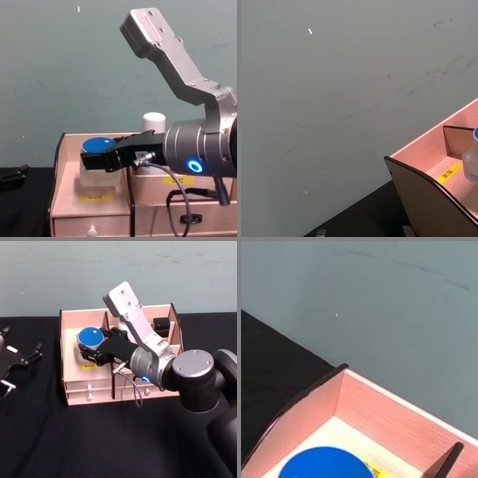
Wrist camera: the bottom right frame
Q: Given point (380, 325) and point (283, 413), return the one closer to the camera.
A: In this photo, of point (380, 325) and point (283, 413), the one closer to the camera is point (283, 413).
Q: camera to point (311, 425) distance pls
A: The camera sees point (311, 425) at a depth of 28.0 cm.
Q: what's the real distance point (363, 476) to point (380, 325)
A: The 3D distance between point (363, 476) and point (380, 325) comes to 31.2 cm.
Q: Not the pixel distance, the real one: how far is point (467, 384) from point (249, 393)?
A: Point (249, 393) lies at a distance from point (467, 384) of about 27.0 cm.
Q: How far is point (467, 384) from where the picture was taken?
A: The z-distance from the camera to point (467, 384) is 41.5 cm.
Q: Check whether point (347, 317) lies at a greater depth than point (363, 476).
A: yes
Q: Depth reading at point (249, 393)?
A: From the lens, point (249, 393) is about 43.3 cm away.
